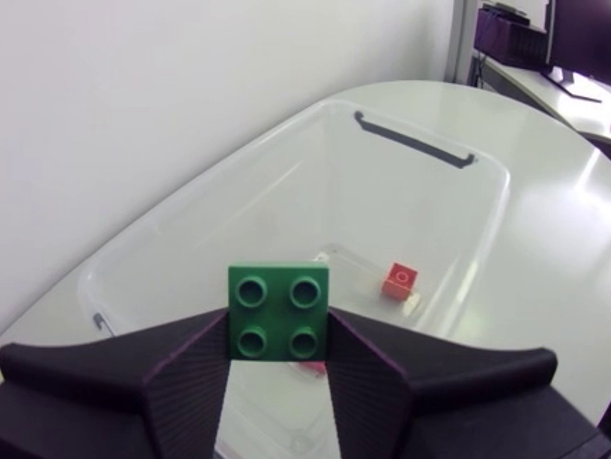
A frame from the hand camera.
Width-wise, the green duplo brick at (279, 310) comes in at 3.2 centimeters.
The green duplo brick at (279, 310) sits 10.0 centimeters from the camera.
